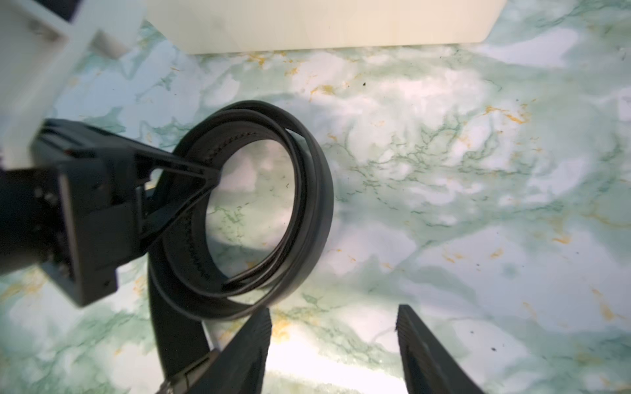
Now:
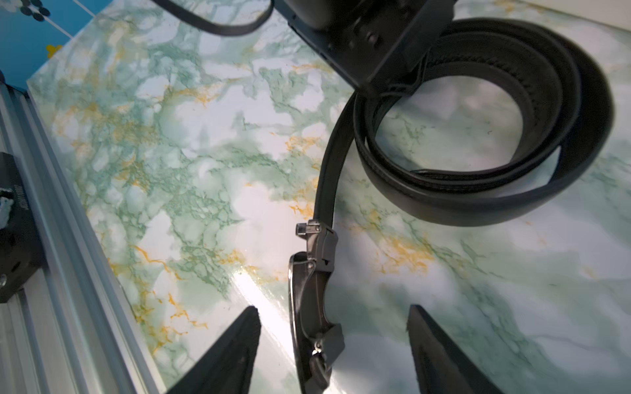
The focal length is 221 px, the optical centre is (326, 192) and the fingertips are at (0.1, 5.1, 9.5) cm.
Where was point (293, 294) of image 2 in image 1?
out of view
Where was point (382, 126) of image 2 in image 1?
[208, 226]
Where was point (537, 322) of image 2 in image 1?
[372, 327]
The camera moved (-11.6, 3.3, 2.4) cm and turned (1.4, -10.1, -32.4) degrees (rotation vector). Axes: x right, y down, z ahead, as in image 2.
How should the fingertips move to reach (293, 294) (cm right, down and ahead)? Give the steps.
Same point in image 1: out of view, so can't triangulate
Depth by eye ≈ 11.7 cm
Right of the camera ≈ -1.7 cm
Down from the camera ≈ 5.0 cm
From the fingertips = (right, down, depth) - fingertips = (-1.7, 5.0, 11.7) - (0.1, 5.1, 9.5) = (-1.8, -0.1, 2.2) cm
Between the fingers? no
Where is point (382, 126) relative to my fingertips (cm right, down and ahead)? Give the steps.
Same point in image 1: (208, 226)
Lens distortion: small
With the camera's turn undone = (208, 226) rotated by (-1.4, 10.1, 32.4) degrees = (251, 175)
Parallax in x = 251 - 382 = -131 px
Pixels from centre = 251 - 326 = -75 px
Depth = (focal length * move right - pixels from centre * move ahead) / parallax = (221 * (-11.6) - (-75) * 2.4) / (-131) = (-2563.6 - (-180)) / (-131) = -2383.6 / (-131) = 18.2 cm
Right of the camera ≈ 4.6 cm
Down from the camera ≈ -5.1 cm
From the fingertips = (right, down, depth) - fingertips = (4.6, -5.1, 18.2) - (0.1, 5.1, 9.5) = (4.5, -10.2, 8.7) cm
Between the fingers? no
